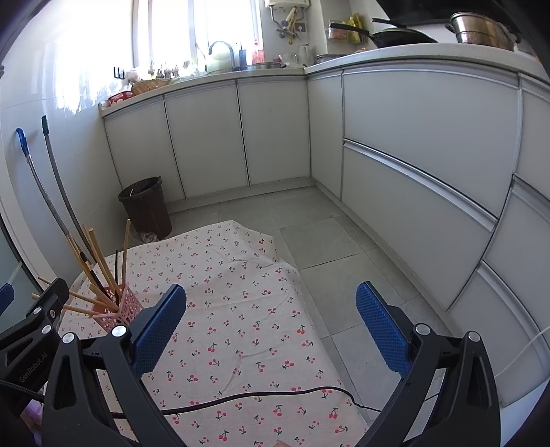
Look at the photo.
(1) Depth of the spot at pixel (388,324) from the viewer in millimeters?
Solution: 73 millimeters
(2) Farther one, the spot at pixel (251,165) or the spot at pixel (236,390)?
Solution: the spot at pixel (251,165)
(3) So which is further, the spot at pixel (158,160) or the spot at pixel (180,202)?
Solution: the spot at pixel (180,202)
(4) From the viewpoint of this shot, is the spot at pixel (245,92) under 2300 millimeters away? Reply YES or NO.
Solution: YES
